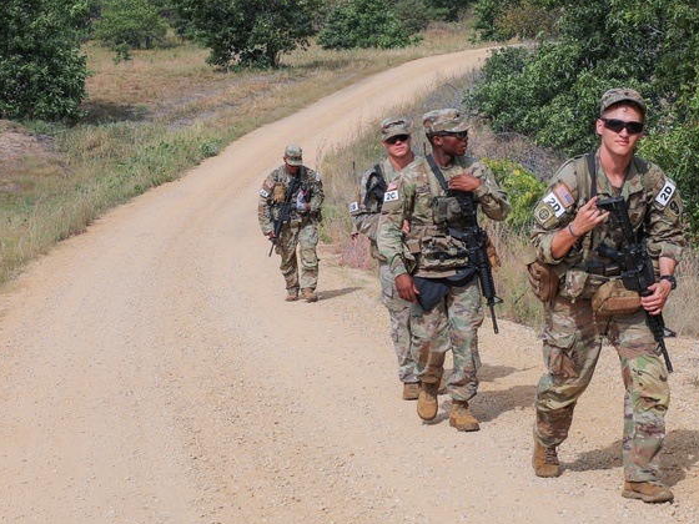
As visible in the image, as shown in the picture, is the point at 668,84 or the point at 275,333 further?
the point at 668,84

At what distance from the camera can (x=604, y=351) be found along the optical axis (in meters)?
8.28

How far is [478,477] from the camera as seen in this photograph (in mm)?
5839

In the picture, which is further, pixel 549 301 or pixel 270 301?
pixel 270 301

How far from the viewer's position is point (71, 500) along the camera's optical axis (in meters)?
6.25

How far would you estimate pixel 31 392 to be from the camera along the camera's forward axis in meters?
8.79

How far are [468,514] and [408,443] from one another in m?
1.23

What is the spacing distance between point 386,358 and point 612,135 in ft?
13.9

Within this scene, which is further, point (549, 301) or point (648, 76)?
point (648, 76)

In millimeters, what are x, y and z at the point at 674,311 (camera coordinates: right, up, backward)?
(2978, -452, -9037)

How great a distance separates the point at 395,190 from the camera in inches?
266

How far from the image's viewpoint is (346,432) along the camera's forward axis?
6911 mm

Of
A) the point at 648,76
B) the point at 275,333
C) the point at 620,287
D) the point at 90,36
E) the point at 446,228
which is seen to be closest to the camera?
the point at 620,287

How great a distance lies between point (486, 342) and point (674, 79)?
5.39m

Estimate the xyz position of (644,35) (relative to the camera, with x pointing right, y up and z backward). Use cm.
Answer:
(470, 361, -1570)

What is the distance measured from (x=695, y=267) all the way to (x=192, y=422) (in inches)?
280

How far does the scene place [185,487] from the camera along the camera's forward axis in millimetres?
6245

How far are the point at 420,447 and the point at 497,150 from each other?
1426cm

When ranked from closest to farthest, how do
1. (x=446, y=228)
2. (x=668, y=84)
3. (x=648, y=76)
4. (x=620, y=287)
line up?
(x=620, y=287), (x=446, y=228), (x=668, y=84), (x=648, y=76)

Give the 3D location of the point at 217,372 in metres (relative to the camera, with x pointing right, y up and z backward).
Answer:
(-1.13, -0.96, -8.81)

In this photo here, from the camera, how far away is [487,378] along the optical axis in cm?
788

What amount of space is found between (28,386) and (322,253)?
20.8 feet

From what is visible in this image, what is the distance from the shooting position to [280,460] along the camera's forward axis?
650 cm
